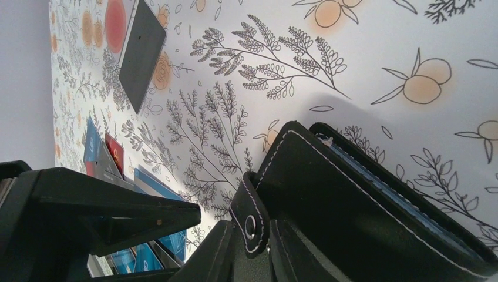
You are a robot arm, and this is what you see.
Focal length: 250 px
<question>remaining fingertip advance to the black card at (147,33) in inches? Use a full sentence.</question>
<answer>Depth-wise, along the approach, the black card at (147,33) lies in front of the fingers by 5.8 in.</answer>
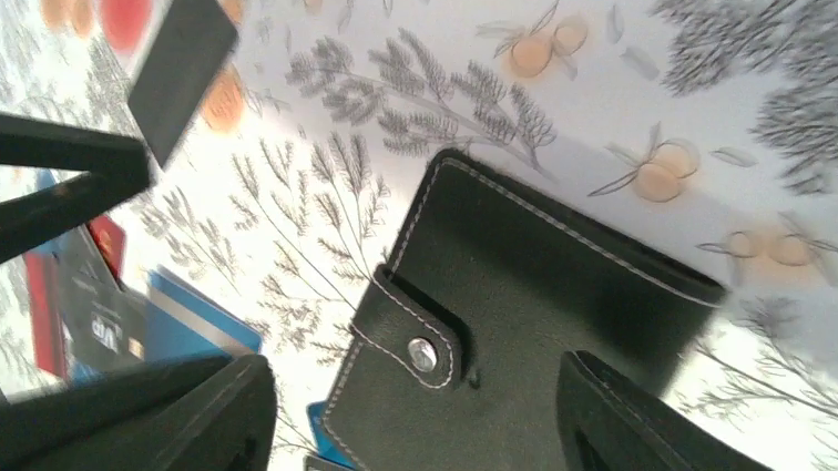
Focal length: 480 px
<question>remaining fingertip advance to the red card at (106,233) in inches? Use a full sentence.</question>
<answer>Depth-wise, along the approach, the red card at (106,233) lies in front of the fingers by 6.5 in.</answer>
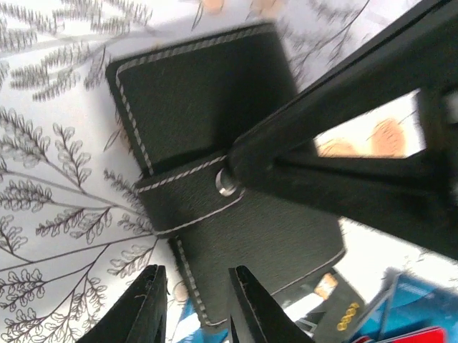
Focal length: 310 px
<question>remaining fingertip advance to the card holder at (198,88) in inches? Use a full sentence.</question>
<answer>Depth-wise, along the approach, the card holder at (198,88) lies in front of the fingers by 1.7 in.</answer>
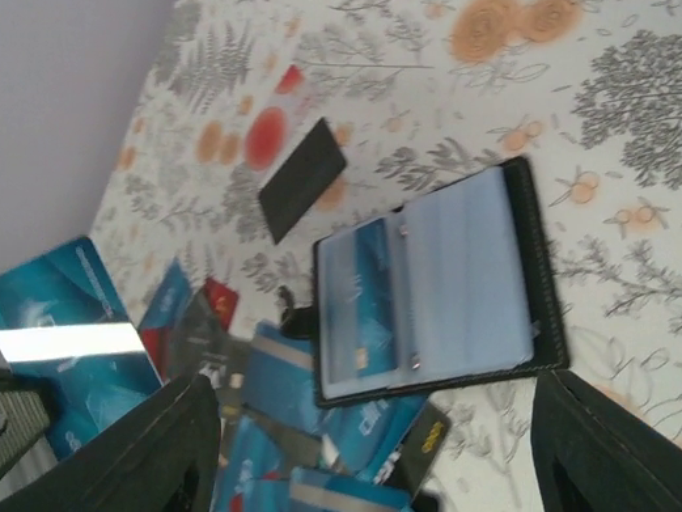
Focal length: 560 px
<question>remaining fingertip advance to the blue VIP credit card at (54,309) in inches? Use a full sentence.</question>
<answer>Depth-wise, along the approach, the blue VIP credit card at (54,309) lies in front of the fingers by 3.6 in.</answer>
